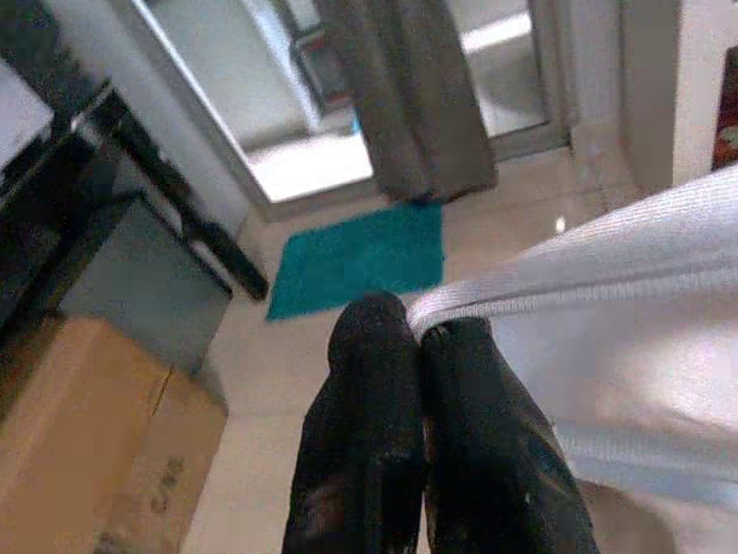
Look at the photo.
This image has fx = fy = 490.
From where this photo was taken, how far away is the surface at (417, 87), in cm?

106.0 cm

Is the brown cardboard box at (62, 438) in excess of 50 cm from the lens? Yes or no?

yes

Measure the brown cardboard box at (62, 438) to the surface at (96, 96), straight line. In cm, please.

66.4 cm

